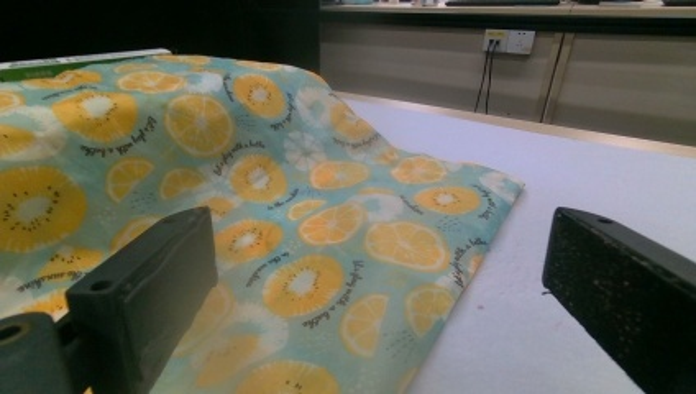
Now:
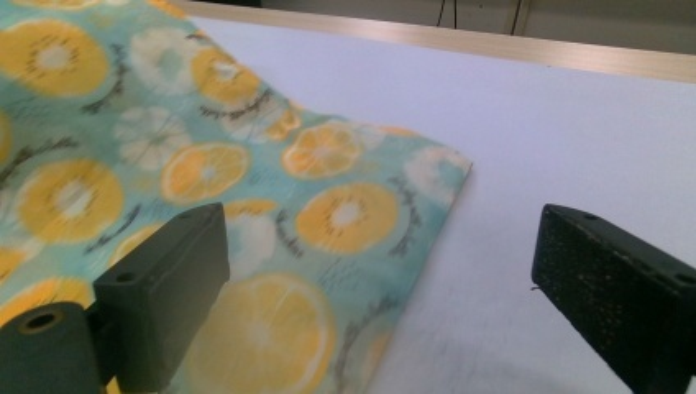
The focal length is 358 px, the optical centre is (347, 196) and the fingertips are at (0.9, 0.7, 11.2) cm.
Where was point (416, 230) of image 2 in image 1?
[493, 209]
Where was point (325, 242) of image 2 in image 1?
[436, 208]
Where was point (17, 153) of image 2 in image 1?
[235, 144]
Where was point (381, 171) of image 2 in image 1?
[463, 181]
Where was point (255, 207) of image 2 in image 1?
[382, 191]
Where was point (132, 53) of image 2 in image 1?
[296, 99]
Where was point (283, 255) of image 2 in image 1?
[409, 212]
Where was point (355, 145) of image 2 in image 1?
[442, 168]
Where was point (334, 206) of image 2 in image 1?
[436, 195]
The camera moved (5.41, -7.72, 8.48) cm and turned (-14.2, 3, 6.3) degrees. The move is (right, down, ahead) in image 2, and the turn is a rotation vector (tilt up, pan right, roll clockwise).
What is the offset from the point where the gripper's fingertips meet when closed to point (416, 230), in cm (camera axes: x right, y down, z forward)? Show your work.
Match in image 1: (493, 209)
Lens distortion: small
Without the rotation = (493, 209) rotated by (14.2, -3, -6.3) degrees = (471, 104)
Parallax in y = 104 − 230 = -126 px
Pixels from centre = 104 − 196 = -92 px
Depth = (focal length × move down − pixels from centre × move ahead) / parallax = (358 × (-7.72) − (-92) × 8.48) / (-126) = (-2763.76 − (-780.16)) / (-126) = -1983.6 / (-126) = 15.7 cm
Right of the camera = (x − centre x) × depth / focal length = (416 − 347) × 15.7 / 358 = 3.0 cm
Down from the camera = (y − centre y) × depth / focal length = (230 − 196) × 15.7 / 358 = 1.5 cm
Offset = (right, down, depth) − fingertips = (3.0, 1.5, 15.7) − (0.9, 0.7, 11.2) = (2.1, 0.8, 4.5) cm
Would the fingertips close on that exact spot? no
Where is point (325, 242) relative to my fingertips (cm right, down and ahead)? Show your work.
Match in image 1: (436, 208)
Lens distortion: small
Without the rotation = (436, 208) rotated by (14.2, -3, -6.3) degrees = (414, 110)
Parallax in y = 110 − 242 = -132 px
Pixels from centre = 110 − 196 = -86 px
Depth = (focal length × move down − pixels from centre × move ahead) / parallax = (358 × (-7.72) − (-86) × 8.48) / (-132) = (-2763.76 − (-729.28)) / (-132) = -2034.48 / (-132) = 15.4 cm
Right of the camera = (x − centre x) × depth / focal length = (325 − 347) × 15.4 / 358 = -0.9 cm
Down from the camera = (y − centre y) × depth / focal length = (242 − 196) × 15.4 / 358 = 2.0 cm
Offset = (right, down, depth) − fingertips = (-0.9, 2.0, 15.4) − (0.9, 0.7, 11.2) = (-1.8, 1.3, 4.2) cm
Would the fingertips close on that exact spot? no
